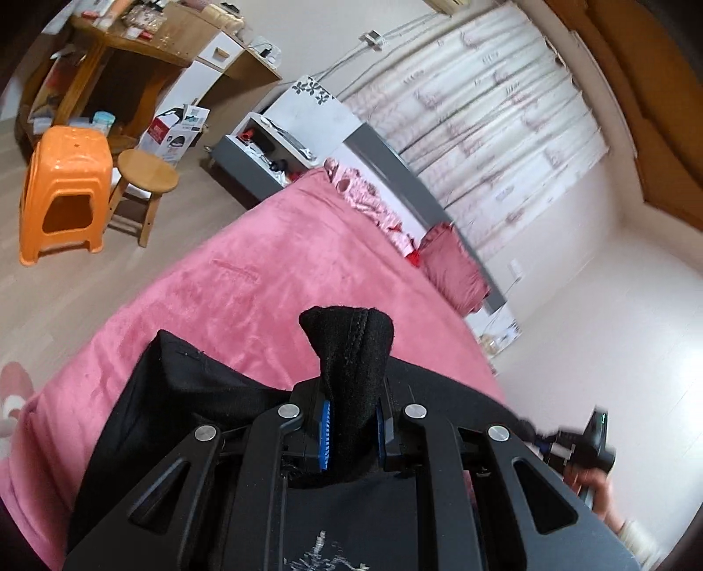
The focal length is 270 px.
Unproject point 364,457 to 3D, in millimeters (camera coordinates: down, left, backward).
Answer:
(58, -4, -83)

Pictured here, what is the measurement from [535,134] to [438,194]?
103.3 centimetres

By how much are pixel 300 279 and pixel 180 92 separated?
1108 mm

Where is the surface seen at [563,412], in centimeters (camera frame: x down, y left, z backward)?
(94.5, -168.9, -150.3)

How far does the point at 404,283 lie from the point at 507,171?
145.5 centimetres

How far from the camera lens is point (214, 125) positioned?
1.49 meters

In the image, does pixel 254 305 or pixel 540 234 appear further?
pixel 540 234

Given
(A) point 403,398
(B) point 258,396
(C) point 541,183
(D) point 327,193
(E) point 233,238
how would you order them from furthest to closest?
(C) point 541,183 → (D) point 327,193 → (E) point 233,238 → (B) point 258,396 → (A) point 403,398

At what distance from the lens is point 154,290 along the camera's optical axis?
0.21 metres

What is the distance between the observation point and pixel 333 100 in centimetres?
141.8

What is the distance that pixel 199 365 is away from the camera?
0.17 metres

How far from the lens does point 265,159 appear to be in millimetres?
1397

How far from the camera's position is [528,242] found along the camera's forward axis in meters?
1.95

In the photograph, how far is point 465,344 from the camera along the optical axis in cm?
137.1

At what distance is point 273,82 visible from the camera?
140.5 centimetres

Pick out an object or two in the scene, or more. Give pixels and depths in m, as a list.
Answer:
- pink bed (246, 286): 0.318 m

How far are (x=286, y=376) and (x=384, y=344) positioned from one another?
0.20m

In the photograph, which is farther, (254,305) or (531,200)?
(531,200)
